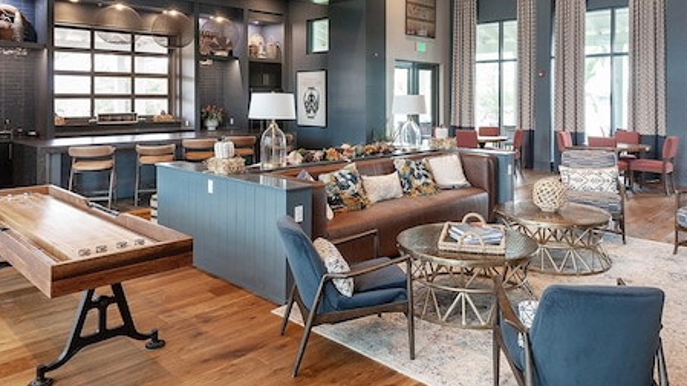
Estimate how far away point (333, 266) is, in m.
3.010
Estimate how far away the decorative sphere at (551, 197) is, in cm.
450.4
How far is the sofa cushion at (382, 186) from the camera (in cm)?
510.9
